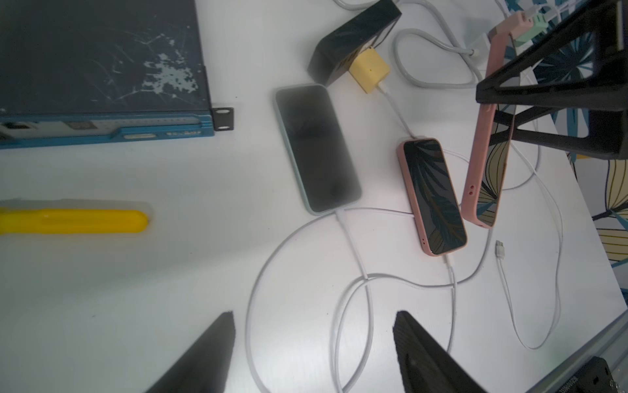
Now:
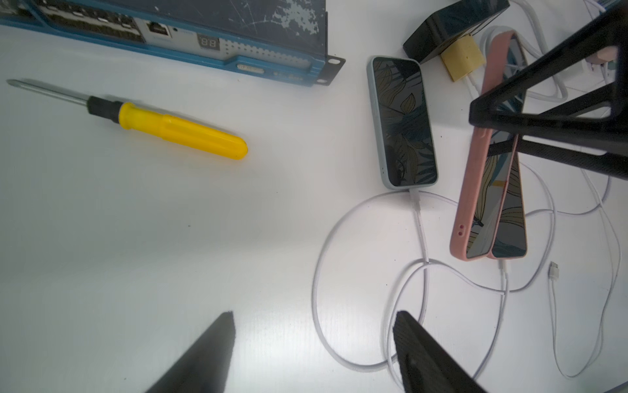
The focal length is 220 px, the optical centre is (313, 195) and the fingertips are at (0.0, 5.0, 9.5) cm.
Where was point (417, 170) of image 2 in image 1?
[339, 190]
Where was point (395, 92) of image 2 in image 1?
[302, 121]
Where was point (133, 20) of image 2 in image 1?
out of view
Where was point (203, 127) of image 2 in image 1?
[89, 211]
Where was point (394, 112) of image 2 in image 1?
[304, 141]
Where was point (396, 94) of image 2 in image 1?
[304, 122]
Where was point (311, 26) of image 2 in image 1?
[188, 84]
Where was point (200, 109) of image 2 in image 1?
[91, 190]
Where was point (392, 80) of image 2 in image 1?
[297, 109]
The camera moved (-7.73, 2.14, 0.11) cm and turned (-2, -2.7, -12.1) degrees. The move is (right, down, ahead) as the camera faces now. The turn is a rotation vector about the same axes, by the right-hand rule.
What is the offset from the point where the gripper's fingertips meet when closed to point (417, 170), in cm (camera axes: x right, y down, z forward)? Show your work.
Match in image 1: (339, 190)
Lens distortion: small
With the camera's turn undone = (339, 190) rotated by (2, 2.7, 12.1) degrees = (351, 189)
Parallax in x = 351 − 417 = -66 px
Pixels from centre = 351 − 313 = 38 px
Depth = (focal length × move right − pixels from centre × move ahead) ÷ parallax = (220 × (-7.73) − 38 × 0.11) ÷ (-66) = (-1700.6 − 4.18) ÷ (-66) = -1704.78 ÷ (-66) = 25.8 cm
Right of the camera ≈ 12.3 cm
Down from the camera ≈ -2.8 cm
From the fingertips = (right, down, depth) − fingertips = (12.3, -2.8, 25.8) − (0.0, 5.0, 9.5) = (12.3, -7.8, 16.3) cm
Between the fingers? no
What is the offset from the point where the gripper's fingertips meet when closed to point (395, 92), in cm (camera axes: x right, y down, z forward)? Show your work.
Match in image 1: (302, 121)
Lens distortion: small
With the camera's turn undone = (302, 121) rotated by (2, 2.7, 12.1) degrees = (329, 113)
Parallax in x = 329 − 395 = -66 px
Pixels from centre = 329 − 313 = 16 px
Depth = (focal length × move right − pixels from centre × move ahead) ÷ parallax = (220 × (-7.73) − 16 × 0.11) ÷ (-66) = (-1700.6 − 1.76) ÷ (-66) = -1702.36 ÷ (-66) = 25.8 cm
Right of the camera ≈ 9.7 cm
Down from the camera ≈ -11.3 cm
From the fingertips = (right, down, depth) − fingertips = (9.7, -11.3, 25.8) − (0.0, 5.0, 9.5) = (9.7, -16.3, 16.3) cm
Between the fingers? no
